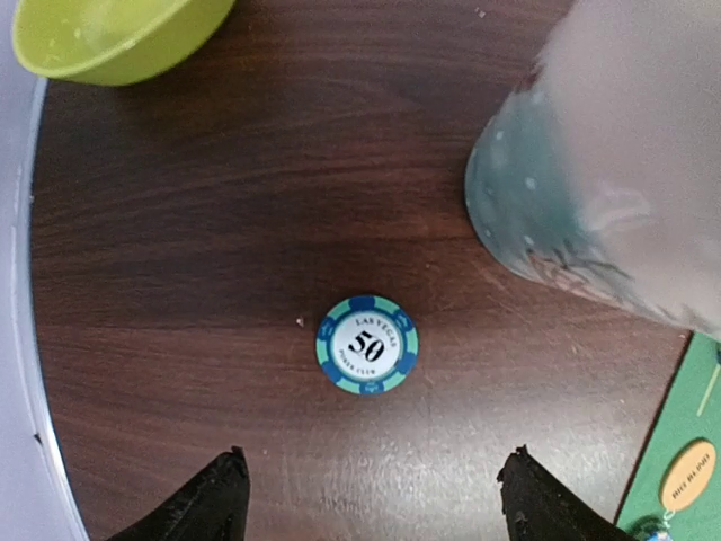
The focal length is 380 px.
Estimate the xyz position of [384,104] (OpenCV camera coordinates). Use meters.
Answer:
(0.005, -0.073, 0.144)

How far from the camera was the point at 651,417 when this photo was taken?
156 mm

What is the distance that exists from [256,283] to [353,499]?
0.11 m

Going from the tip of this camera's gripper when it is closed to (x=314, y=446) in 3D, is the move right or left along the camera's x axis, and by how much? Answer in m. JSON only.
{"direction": "left", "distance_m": 0.025}

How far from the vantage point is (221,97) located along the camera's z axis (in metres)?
0.14

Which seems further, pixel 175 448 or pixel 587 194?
pixel 175 448

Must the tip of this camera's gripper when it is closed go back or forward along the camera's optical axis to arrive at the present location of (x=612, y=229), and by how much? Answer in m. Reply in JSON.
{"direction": "back", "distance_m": 0.038}

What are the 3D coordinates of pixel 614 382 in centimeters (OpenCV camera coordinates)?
(11.8, 4.9, 15.4)

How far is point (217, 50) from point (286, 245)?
0.10 metres

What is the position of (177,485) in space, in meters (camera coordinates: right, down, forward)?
(-0.095, 0.100, 0.151)

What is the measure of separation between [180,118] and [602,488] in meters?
0.28

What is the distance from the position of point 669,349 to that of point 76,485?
336 millimetres

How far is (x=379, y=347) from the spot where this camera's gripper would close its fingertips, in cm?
5.9

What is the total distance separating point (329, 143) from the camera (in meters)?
0.14

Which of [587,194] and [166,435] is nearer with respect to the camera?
[587,194]

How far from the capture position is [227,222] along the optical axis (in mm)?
145

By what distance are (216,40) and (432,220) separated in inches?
5.06

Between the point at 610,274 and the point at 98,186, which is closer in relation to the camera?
the point at 610,274

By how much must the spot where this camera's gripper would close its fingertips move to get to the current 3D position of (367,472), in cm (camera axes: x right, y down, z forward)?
(-0.3, 3.2, 5.9)

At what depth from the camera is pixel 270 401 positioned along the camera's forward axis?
0.15 metres

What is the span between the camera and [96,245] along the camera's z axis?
0.471 feet

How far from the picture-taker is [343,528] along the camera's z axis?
0.15 m

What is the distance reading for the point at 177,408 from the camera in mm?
149

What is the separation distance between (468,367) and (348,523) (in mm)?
94

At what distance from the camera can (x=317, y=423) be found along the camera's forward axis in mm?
151
